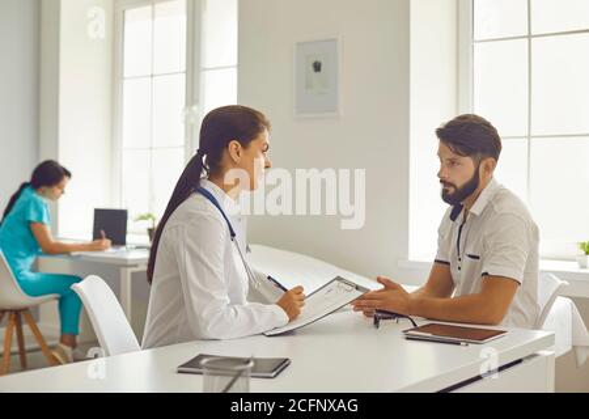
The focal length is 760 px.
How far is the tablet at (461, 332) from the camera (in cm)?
184.3
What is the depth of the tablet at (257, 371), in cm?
146.9
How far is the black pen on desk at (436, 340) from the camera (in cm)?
174.6
